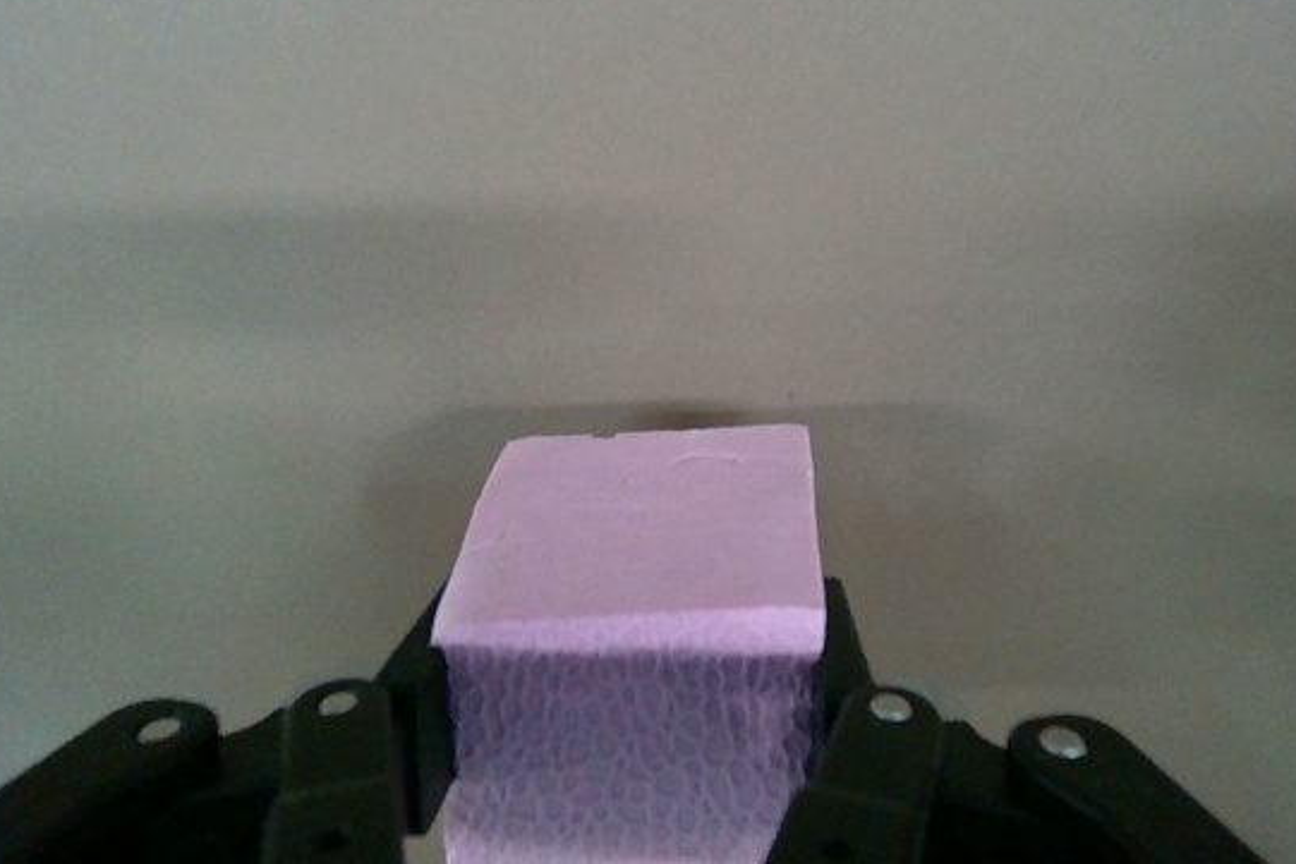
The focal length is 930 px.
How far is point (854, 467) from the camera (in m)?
0.228
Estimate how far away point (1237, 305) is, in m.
0.209
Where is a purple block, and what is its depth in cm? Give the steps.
Location: (628, 623)
Opposite edges: (444, 649), (820, 642)
Size in the image = √((820 − 444)² + (649 − 642)²) = 376 px
True size ≈ 5.4 cm
Distance from the camera = focal length × true size / size in the image = 930 × 5.4 / 376 = 13.4 cm
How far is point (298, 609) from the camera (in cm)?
25.4
